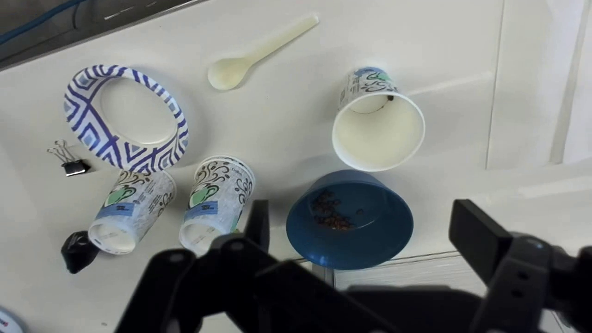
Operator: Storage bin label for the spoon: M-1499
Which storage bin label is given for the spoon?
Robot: The spoon's storage bin label is M-1499.
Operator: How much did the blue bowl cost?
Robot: Can't tell from the photo.
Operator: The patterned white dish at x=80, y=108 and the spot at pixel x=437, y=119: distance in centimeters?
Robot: The vector from the patterned white dish at x=80, y=108 to the spot at pixel x=437, y=119 has a length of 45.8 centimeters.
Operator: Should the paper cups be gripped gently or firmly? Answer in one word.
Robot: Gently
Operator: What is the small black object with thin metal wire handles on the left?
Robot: It is a binder clip.
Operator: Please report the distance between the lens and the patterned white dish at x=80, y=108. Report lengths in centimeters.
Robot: The camera is separated from the patterned white dish at x=80, y=108 by 43.4 centimeters.
